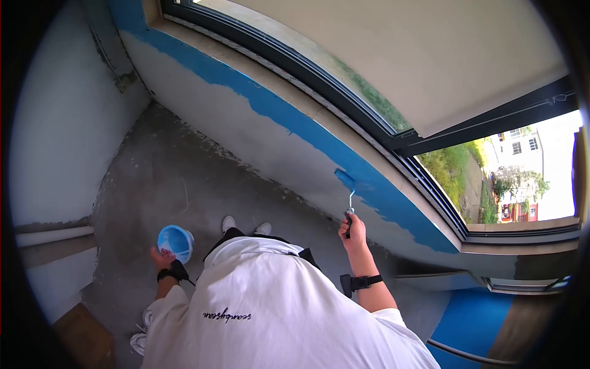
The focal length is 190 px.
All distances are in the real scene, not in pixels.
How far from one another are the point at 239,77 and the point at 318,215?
1277 millimetres

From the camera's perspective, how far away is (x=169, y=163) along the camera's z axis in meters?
1.208

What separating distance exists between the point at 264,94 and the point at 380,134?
0.379m

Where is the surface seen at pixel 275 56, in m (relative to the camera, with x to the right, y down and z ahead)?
(-0.064, -0.336, 0.460)

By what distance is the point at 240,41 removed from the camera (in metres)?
0.441

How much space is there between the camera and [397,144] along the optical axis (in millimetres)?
551

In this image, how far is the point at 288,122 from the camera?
2.034ft

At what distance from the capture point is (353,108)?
1.703ft

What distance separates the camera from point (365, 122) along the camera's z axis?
53.8cm

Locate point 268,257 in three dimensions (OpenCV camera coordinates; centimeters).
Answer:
(-6.3, 17.6, 37.6)

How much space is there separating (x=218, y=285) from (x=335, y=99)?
533 mm

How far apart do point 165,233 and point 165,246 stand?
6.1cm

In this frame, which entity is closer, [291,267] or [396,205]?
[291,267]

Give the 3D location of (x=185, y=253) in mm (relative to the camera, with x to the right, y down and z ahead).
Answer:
(-483, 338, 661)

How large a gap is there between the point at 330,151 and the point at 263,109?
27.4cm

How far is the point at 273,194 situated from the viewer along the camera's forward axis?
1.492 meters

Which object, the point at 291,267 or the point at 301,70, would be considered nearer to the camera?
the point at 291,267

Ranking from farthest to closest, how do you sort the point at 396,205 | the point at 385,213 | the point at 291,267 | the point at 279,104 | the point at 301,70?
the point at 385,213, the point at 396,205, the point at 279,104, the point at 301,70, the point at 291,267

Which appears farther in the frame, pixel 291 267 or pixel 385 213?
pixel 385 213

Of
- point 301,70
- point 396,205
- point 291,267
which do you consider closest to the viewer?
point 291,267

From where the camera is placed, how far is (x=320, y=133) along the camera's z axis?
0.579m

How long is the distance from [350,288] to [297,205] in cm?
110.7

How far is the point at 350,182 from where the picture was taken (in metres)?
0.756
